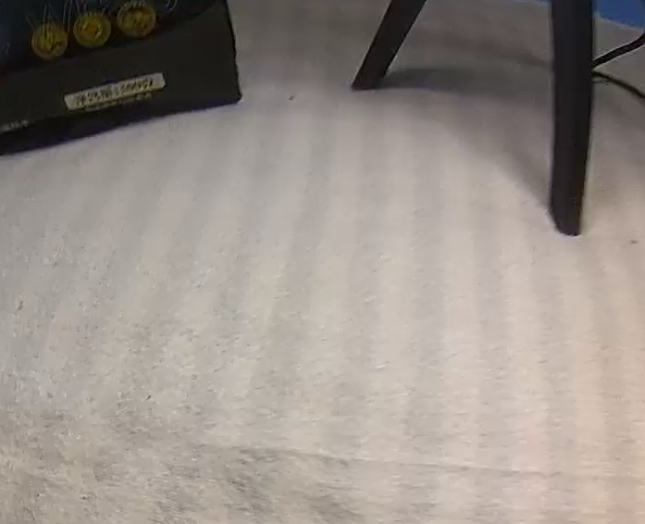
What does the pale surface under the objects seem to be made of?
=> It seems to be made of a soft, slightly fuzzy fabric.
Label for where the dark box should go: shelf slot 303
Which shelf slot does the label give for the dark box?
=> Slot 303
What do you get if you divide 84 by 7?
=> Dividing 84 by 7 gives 12.
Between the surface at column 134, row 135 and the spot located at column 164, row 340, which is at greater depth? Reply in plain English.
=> My answer is the surface at column 134, row 135.
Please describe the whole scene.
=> A pale, fuzzy-looking surface with faint stripes fills most of the view. A dark box-like object with round gold markings and a light label is at the top left, and black legs stand at the top right. A thin black cable and a bit of blue show near the right edge.
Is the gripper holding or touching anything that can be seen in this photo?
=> Nothing that can be seen
